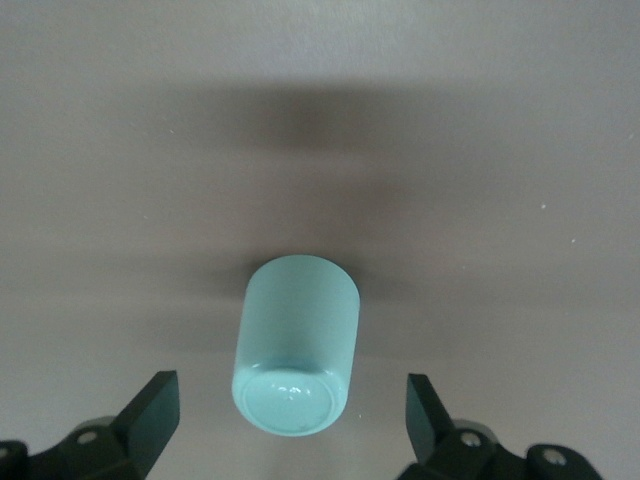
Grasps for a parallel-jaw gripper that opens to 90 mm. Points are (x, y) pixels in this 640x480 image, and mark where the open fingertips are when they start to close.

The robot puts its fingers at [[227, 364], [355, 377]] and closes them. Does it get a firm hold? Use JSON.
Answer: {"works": true}

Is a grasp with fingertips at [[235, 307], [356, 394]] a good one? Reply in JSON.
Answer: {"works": true}

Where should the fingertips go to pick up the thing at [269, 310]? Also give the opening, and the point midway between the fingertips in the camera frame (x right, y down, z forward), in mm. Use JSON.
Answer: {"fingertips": [[219, 340], [370, 359]], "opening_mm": 80, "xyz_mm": [-14, 57, 203]}

